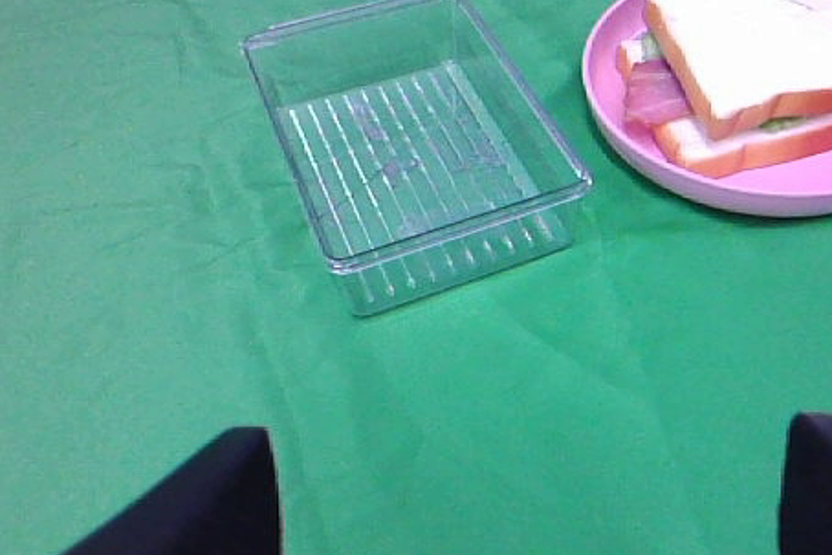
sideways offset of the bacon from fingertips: Right 8.1 cm
